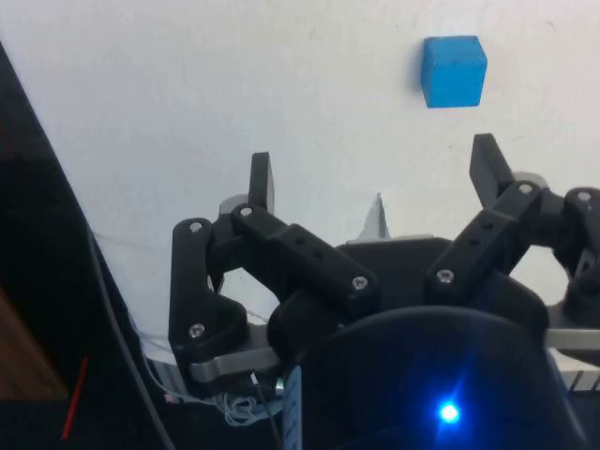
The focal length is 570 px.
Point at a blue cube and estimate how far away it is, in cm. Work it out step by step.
Position in the image: (454, 71)
Endpoints: (453, 36), (453, 107)
Span in pixels = 107 - 36 = 71 px
True span ≈ 6.8 cm
Distance from the camera = focal length × true span / span in pixels = 570 × 6.8 / 71 = 54.6 cm
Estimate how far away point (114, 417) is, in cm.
124.0
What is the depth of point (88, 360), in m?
1.31
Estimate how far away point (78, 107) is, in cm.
61.5
